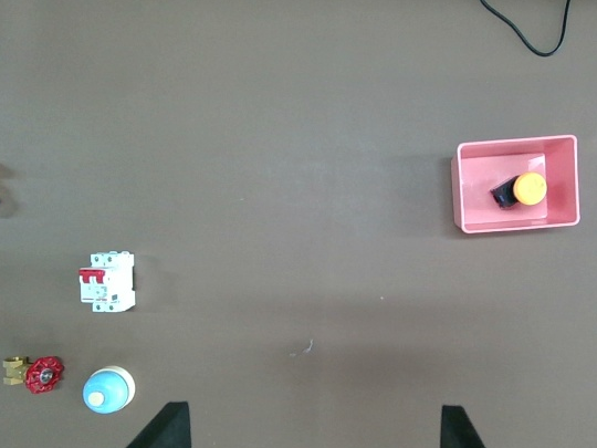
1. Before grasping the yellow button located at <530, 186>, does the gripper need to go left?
No.
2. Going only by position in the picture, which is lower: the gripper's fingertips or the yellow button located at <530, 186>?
In the picture, the gripper's fingertips appear lower than the yellow button located at <530, 186>.
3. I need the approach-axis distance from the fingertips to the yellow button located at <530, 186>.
35.1 centimetres in the pointing direction.
